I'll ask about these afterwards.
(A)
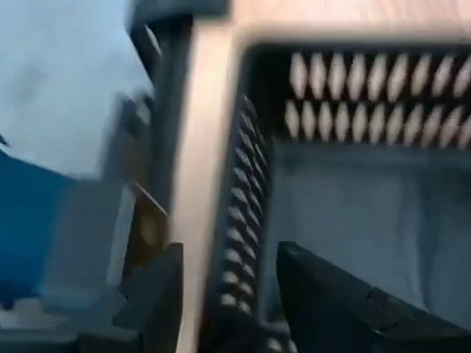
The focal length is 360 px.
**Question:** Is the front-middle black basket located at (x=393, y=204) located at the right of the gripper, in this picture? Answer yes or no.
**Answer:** Yes.

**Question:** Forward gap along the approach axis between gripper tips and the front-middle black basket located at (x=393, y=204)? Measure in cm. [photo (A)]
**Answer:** 5

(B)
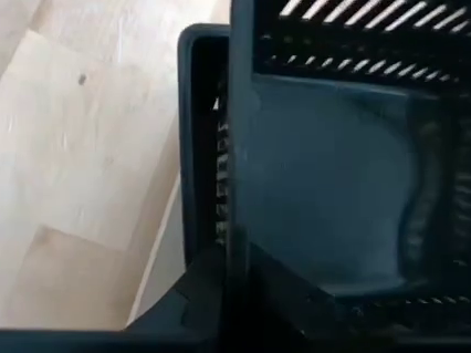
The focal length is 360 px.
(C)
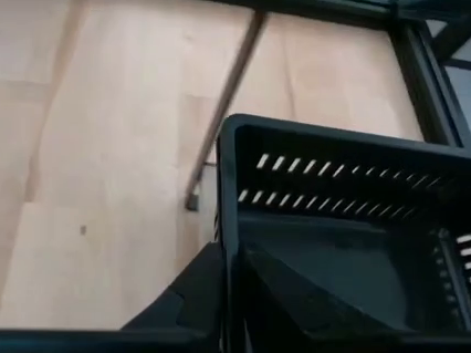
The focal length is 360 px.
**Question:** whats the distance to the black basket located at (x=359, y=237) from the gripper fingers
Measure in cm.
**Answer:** 11

